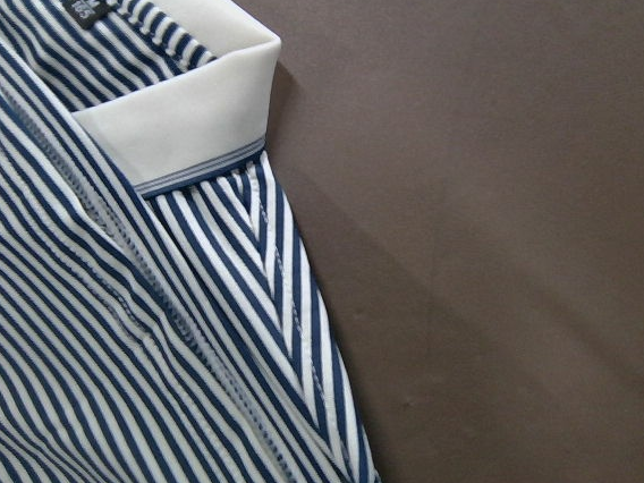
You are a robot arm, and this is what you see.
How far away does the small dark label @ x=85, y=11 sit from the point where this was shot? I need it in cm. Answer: From the viewpoint of this photo, the small dark label @ x=85, y=11 is 20.4 centimeters away.
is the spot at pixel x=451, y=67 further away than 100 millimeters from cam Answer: Yes
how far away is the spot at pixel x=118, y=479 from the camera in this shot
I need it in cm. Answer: The spot at pixel x=118, y=479 appears at a camera distance of 18.5 centimeters.
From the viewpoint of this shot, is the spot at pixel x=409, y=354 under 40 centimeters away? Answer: Yes
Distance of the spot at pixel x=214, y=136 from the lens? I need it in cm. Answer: The distance between the lens and the spot at pixel x=214, y=136 is 19.3 centimeters.
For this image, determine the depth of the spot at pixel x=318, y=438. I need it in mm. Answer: The distance from the camera to the spot at pixel x=318, y=438 is 176 millimeters.
